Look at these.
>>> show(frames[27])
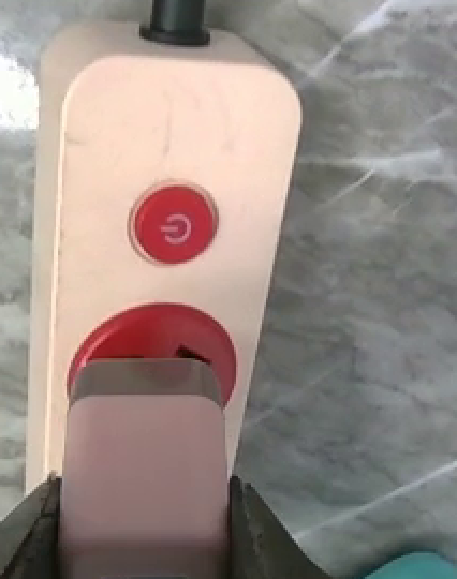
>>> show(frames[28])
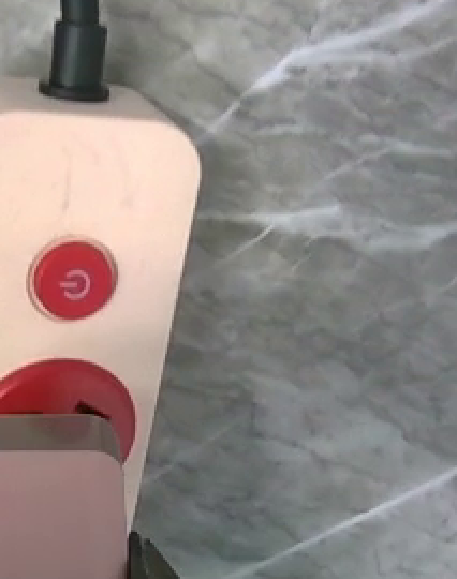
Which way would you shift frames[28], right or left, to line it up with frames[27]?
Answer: Right
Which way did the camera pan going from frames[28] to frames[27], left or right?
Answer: Left
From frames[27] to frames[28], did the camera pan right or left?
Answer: Right
